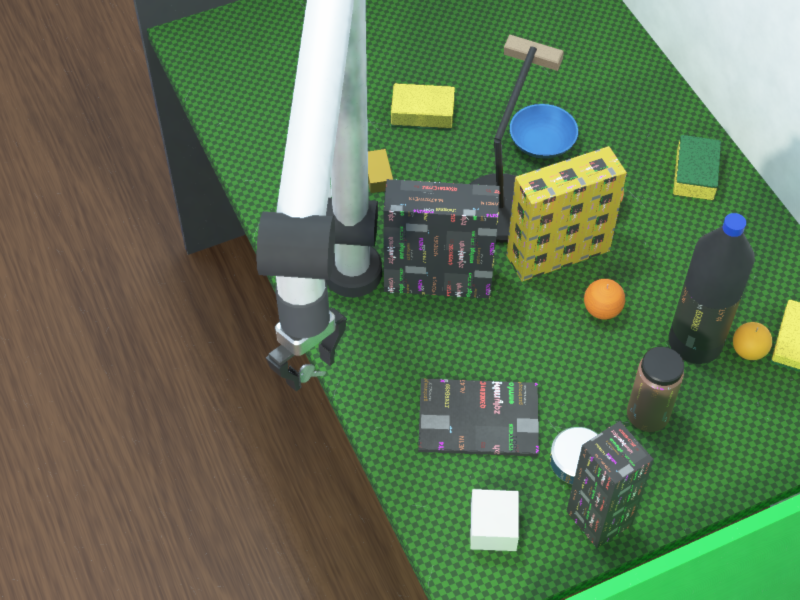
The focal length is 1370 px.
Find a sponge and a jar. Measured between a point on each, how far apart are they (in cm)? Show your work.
Sponge: pixel (697, 167), depth ≈ 236.5 cm
Jar: pixel (655, 389), depth ≈ 200.6 cm
Gap across the image ≈ 38.5 cm
Depth gap = 236.5 − 200.6 = 35.9 cm
Straight-line distance = √(gap across the image² + depth gap²) = √(38.5² + 35.9²) = 52.6 cm
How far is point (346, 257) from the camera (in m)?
2.194
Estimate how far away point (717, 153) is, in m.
2.383
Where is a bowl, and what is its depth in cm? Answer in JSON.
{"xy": [543, 130], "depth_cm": 245.7}
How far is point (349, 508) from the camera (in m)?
2.822
